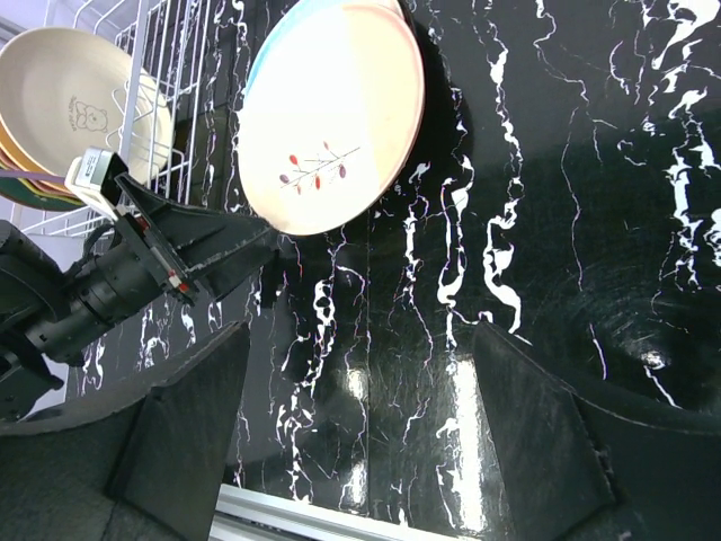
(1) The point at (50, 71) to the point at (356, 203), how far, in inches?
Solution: ~17.1 inches
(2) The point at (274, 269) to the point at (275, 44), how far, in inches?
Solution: ~8.9 inches
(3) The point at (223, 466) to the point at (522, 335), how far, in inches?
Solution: ~9.4 inches
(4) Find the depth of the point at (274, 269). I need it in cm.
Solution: ~46.6 centimeters
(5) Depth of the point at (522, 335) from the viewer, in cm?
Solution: ~31.0 centimeters
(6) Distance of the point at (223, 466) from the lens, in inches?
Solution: ~4.9 inches
